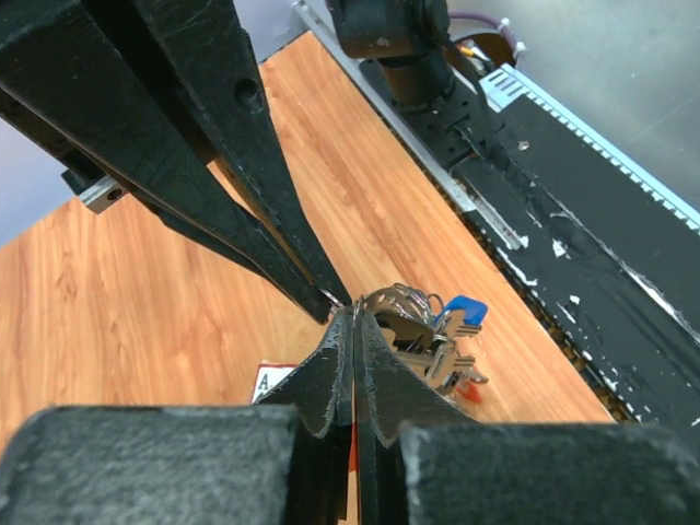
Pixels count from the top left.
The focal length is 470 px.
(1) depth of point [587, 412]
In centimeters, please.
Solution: 30.8
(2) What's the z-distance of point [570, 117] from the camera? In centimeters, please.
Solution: 41.6
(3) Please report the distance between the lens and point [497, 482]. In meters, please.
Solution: 0.032
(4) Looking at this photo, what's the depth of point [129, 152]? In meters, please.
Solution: 0.117
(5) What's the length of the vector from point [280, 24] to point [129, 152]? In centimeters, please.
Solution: 65.5
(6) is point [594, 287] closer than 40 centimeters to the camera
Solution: yes
